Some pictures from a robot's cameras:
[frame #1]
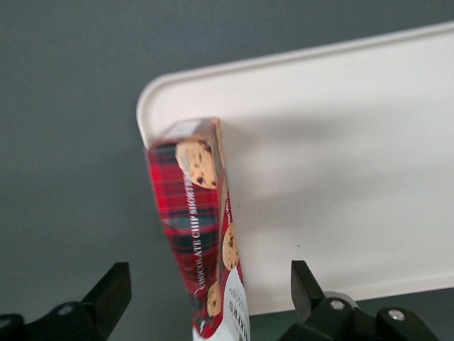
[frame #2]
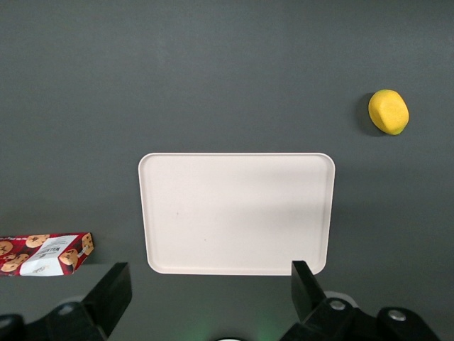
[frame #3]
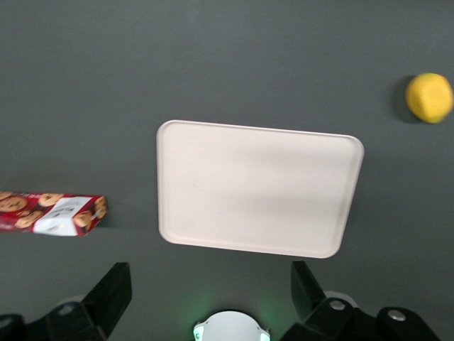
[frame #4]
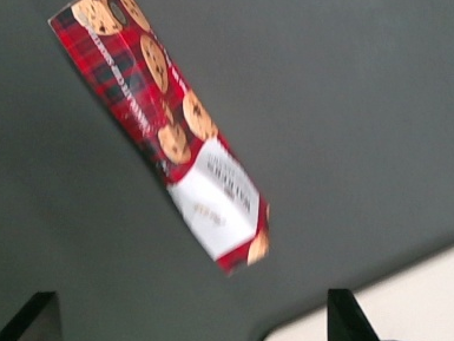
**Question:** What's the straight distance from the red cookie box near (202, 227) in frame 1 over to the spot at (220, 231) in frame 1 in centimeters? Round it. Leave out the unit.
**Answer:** 2

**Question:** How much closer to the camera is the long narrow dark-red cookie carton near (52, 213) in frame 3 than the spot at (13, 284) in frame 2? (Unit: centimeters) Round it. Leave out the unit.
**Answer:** 9

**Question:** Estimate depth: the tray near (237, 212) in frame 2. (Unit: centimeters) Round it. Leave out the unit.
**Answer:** 56

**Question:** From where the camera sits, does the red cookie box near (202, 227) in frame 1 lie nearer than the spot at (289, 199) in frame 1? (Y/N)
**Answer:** Y

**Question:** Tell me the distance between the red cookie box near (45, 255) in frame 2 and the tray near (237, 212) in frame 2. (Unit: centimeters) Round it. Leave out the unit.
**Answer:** 38

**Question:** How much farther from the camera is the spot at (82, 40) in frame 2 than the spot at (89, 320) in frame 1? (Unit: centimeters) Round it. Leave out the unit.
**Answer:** 39

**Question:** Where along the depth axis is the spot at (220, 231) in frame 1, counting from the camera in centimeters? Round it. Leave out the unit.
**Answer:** 15

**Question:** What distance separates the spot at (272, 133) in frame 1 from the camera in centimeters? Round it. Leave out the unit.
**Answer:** 23

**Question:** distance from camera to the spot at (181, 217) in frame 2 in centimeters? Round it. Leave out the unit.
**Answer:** 57

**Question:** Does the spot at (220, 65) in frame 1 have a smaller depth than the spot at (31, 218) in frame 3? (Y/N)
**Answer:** Y

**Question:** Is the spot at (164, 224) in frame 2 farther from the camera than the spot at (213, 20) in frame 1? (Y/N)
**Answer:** Y

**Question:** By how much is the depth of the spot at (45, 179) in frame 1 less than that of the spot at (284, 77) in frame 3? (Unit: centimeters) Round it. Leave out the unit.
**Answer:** 23

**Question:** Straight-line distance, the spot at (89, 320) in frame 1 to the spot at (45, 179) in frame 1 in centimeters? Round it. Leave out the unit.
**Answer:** 20

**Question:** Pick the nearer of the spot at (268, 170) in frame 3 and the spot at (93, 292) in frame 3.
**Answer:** spot at (93, 292) in frame 3

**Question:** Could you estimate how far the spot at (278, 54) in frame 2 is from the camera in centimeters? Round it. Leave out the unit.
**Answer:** 48

